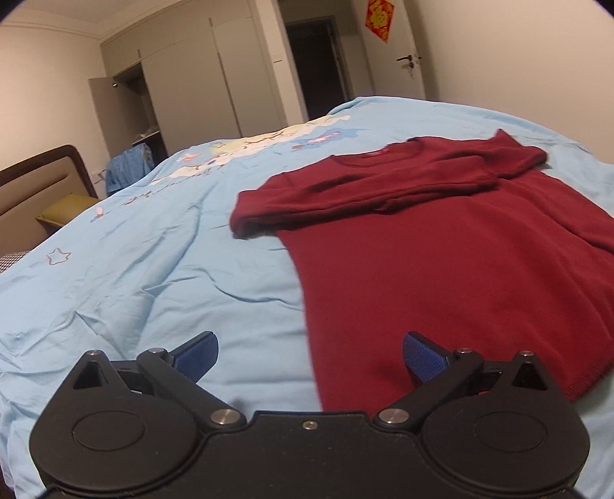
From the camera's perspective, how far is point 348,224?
316mm

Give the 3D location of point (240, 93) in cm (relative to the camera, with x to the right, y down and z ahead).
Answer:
(-73.2, -174.6, 249.5)

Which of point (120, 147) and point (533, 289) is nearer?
point (533, 289)

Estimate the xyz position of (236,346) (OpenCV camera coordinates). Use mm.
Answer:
(-56, 60, 200)

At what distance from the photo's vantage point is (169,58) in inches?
85.07

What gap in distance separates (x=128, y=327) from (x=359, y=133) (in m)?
0.77

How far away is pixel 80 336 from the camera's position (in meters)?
0.24

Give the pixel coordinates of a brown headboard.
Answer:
(42,180)

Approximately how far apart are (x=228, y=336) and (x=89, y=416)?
0.16 meters

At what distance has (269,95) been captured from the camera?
8.345 feet

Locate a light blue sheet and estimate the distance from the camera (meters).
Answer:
(134, 276), 0.291 meters

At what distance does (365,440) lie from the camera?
5.4 cm

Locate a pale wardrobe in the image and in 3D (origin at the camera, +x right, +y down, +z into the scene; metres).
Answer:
(184, 92), at (-1.332, -1.800, 2.385)

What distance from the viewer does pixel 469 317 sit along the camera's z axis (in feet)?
0.57

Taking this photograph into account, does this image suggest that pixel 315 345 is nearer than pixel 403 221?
Yes

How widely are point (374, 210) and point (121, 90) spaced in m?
3.59

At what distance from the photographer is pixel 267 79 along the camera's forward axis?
245.8 centimetres

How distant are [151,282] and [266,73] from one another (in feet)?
9.56

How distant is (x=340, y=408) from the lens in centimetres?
14.3

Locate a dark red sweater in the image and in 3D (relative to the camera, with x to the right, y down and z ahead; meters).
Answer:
(441,268), at (0.106, 0.003, 0.218)

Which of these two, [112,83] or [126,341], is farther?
[112,83]
